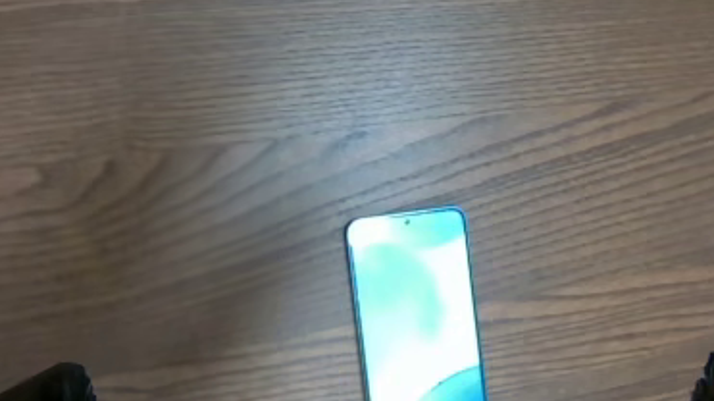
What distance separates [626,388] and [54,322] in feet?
1.198

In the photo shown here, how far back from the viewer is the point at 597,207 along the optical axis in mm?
415

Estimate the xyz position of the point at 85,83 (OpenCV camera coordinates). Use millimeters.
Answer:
(-156, -68, 370)

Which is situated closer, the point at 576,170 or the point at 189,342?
the point at 189,342

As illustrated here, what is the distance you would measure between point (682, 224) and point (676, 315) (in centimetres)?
6.4

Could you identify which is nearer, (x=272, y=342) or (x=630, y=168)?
(x=272, y=342)

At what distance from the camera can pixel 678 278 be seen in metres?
0.425

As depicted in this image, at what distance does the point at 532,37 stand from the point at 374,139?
128 millimetres

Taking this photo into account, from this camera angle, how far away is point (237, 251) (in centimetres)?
38.3

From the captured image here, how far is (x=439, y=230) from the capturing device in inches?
15.38

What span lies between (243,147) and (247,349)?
12.2cm

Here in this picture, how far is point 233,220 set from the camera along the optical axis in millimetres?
382

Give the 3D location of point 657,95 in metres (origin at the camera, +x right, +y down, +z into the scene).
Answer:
(0.210, -0.073, 0.421)

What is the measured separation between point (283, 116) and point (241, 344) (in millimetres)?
139

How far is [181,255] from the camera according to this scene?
379 mm

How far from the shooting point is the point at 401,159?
0.396 metres

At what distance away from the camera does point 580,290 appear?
415 mm

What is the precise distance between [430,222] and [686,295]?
0.197m

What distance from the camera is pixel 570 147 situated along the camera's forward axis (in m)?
0.412

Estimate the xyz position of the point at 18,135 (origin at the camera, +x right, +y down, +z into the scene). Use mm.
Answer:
(-191, -37, 365)

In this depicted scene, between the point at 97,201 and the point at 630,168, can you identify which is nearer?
the point at 97,201
